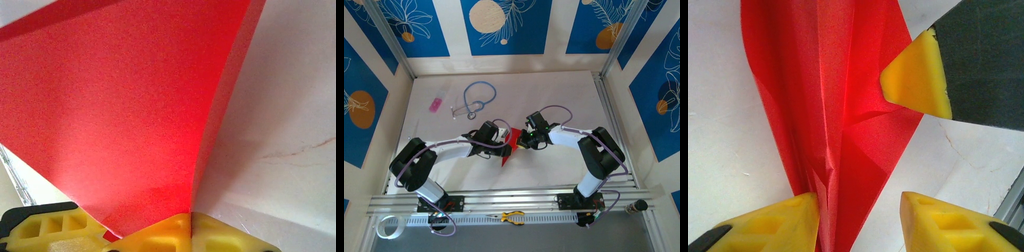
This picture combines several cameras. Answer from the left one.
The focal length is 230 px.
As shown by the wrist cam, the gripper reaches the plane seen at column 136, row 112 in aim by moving up.
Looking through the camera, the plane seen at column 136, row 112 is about 3in away.
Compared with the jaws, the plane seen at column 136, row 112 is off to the left.
